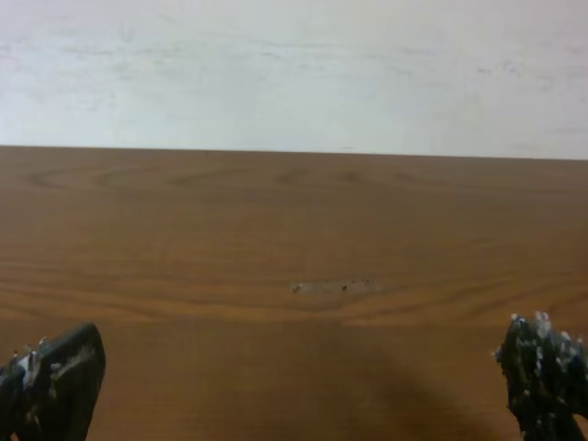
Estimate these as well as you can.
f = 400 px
Question: Does point (240, 308) lie farther from the camera than point (424, 168)? Answer yes or no.
Answer: No

Question: Tell me which of point (459, 273) and point (240, 347) is more distant from the lens.
Answer: Point (459, 273)

Question: how far point (183, 180) from point (240, 308)
Use cm.
Answer: Roughly 24.7cm

